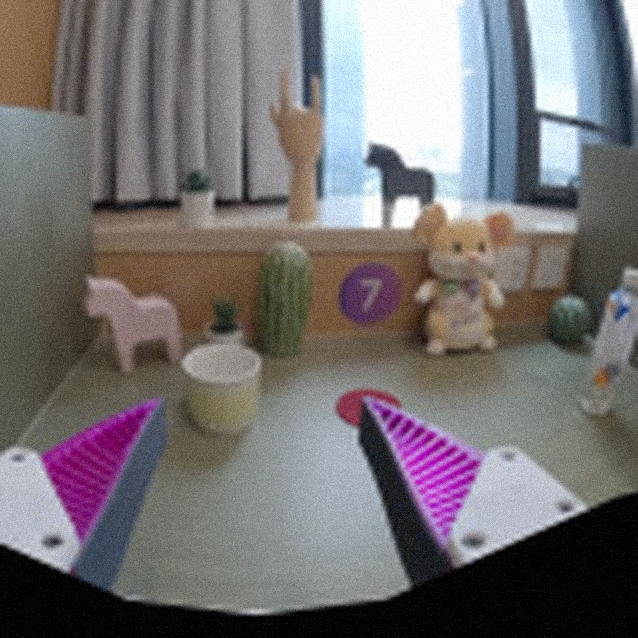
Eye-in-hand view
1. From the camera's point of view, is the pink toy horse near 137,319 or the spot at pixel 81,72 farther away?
the spot at pixel 81,72
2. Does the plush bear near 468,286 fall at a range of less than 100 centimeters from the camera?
yep
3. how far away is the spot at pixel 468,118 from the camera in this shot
129.4 centimeters
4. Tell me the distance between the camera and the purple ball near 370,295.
75.0 centimeters
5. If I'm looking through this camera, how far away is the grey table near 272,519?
37.0 centimeters
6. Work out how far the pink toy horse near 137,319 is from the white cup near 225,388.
21.8 centimeters
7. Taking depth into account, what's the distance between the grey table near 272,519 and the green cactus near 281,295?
35.1 centimeters
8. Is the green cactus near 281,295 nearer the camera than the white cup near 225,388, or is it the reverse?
the white cup
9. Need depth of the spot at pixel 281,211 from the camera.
88.0 centimeters
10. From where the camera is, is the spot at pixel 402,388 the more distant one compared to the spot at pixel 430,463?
yep
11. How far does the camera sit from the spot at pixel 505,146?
125.9 centimeters
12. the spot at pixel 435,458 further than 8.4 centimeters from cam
yep
